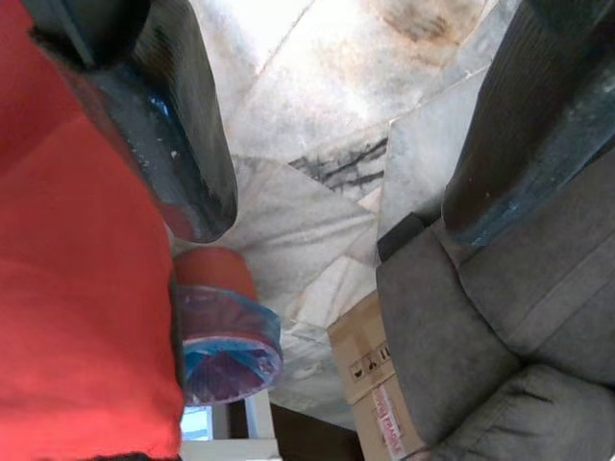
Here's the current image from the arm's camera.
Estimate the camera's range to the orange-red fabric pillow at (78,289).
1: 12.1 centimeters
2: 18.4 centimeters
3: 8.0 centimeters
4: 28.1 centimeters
4: 28.1 centimeters

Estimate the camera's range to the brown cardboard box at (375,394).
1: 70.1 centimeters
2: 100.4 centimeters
2: 100.4 centimeters

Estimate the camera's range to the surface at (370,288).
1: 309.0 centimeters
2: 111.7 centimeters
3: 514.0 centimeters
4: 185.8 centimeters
2: 111.7 centimeters

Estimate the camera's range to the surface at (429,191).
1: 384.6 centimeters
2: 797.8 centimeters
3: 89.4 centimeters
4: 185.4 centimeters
3: 89.4 centimeters

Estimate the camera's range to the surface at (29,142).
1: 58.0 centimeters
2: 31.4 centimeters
2: 31.4 centimeters

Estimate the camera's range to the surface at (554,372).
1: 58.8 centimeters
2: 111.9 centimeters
1: 58.8 centimeters

